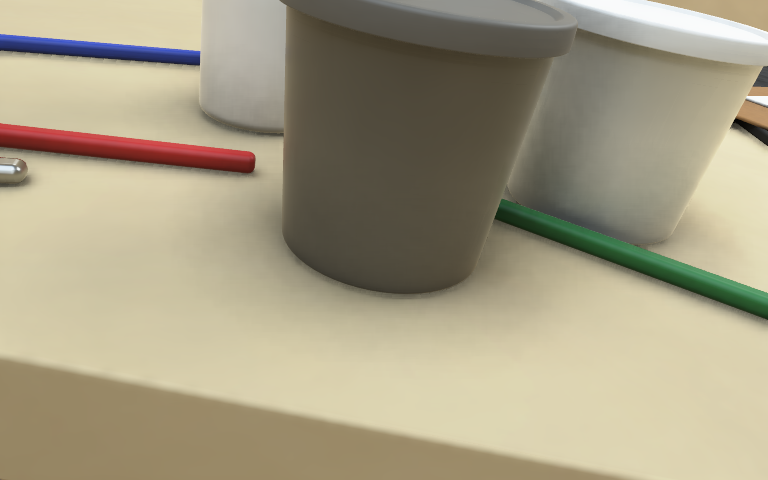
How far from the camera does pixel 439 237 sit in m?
0.207

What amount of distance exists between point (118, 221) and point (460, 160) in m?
0.127

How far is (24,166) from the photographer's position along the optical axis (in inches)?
9.46

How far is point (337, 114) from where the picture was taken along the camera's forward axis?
188 millimetres

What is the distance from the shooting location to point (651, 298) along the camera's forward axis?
0.807ft

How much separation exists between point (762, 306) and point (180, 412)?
216 mm

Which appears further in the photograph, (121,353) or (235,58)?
(235,58)

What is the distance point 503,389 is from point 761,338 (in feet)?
0.384

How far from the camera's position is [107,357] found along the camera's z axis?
6.59 inches

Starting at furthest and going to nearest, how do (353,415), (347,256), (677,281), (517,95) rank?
(677,281), (347,256), (517,95), (353,415)

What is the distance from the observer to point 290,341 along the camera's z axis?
186 millimetres

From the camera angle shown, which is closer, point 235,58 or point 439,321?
point 439,321

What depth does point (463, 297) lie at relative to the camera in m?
0.223

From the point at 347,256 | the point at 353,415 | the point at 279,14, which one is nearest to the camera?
the point at 353,415

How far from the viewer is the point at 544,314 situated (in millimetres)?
223

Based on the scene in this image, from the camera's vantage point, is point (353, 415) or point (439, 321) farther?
point (439, 321)

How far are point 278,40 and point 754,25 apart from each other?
2.525m

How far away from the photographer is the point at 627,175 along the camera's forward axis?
266mm

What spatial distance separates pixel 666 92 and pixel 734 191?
170mm

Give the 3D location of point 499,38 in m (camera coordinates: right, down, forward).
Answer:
(0.031, -0.054, 0.168)

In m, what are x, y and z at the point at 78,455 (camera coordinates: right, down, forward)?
(-0.086, 0.061, 0.177)

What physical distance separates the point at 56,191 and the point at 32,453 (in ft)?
0.339

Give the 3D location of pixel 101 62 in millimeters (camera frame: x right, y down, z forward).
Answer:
(-175, -110, 389)
